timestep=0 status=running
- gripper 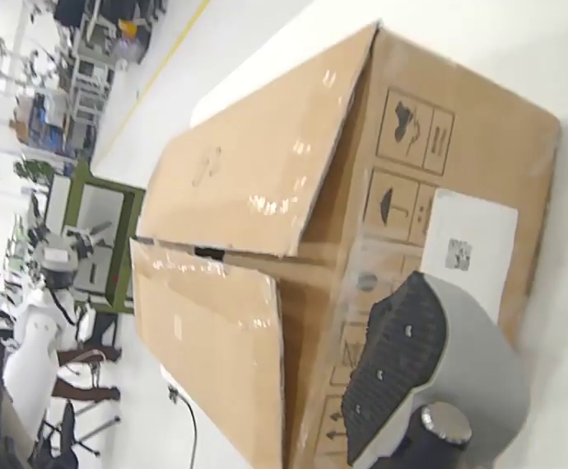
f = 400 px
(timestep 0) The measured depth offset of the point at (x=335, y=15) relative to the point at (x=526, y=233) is 25.1 centimetres.
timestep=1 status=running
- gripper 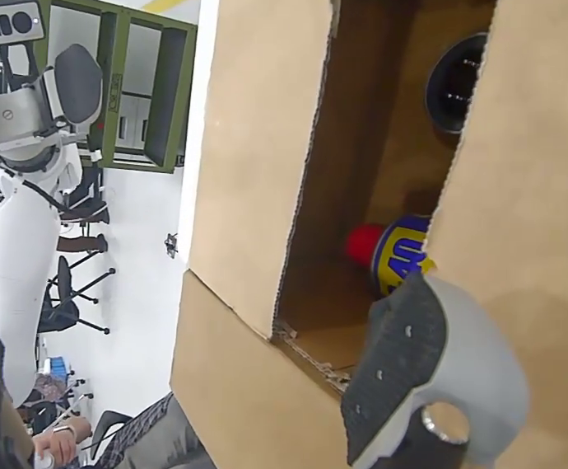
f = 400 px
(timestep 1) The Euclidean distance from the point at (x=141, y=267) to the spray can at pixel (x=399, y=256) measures 254.2 centimetres.
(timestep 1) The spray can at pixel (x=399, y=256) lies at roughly 27.3 centimetres from the camera.
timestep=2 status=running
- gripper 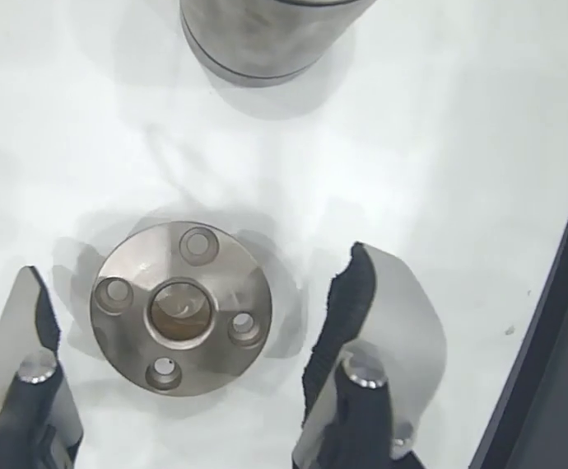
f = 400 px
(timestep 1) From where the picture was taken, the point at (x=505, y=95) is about 13.8 centimetres away.
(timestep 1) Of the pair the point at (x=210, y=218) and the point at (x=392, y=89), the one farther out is the point at (x=392, y=89).
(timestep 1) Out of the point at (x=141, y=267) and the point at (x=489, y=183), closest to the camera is the point at (x=489, y=183).
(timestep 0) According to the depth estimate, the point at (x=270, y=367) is 22.1 centimetres from the camera.
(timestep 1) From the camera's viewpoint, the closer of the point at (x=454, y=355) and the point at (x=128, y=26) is the point at (x=454, y=355).
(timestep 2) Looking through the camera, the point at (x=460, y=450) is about 42.5 centimetres away.
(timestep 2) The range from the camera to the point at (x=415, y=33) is 38.1 centimetres.
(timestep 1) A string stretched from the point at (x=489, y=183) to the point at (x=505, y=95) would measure 2.7 centimetres.
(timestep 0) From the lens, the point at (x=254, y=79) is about 69.3 centimetres away.
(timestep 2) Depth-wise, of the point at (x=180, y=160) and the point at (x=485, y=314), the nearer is the point at (x=180, y=160).
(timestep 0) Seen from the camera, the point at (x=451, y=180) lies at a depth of 23.7 centimetres.
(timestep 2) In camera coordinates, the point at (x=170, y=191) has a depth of 34.4 centimetres.
